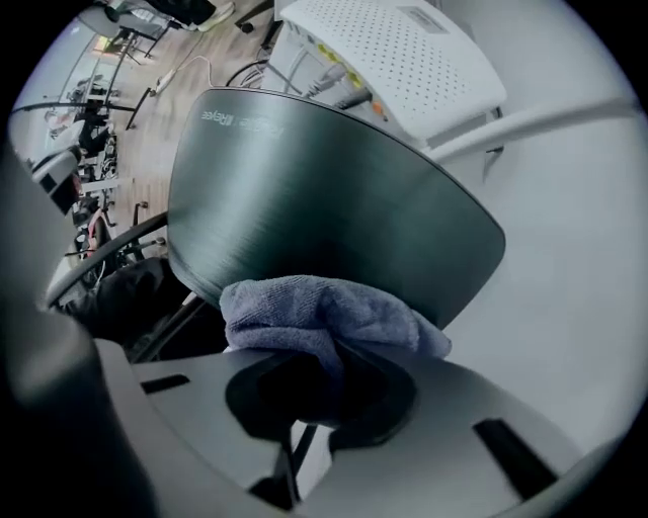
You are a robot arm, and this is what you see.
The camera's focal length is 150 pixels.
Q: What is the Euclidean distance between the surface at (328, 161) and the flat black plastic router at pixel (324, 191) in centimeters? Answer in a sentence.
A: The vector from the surface at (328, 161) to the flat black plastic router at pixel (324, 191) has a length of 1.5 cm.
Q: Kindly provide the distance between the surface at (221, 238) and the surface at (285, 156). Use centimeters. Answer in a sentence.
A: distance from the surface at (221, 238) to the surface at (285, 156) is roughly 6.9 cm
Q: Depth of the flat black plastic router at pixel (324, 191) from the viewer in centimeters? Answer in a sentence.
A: Seen from the camera, the flat black plastic router at pixel (324, 191) lies at a depth of 7.3 cm.
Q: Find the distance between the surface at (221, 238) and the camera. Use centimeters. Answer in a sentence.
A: Relative to the camera, the surface at (221, 238) sits at a depth of 9.3 cm.
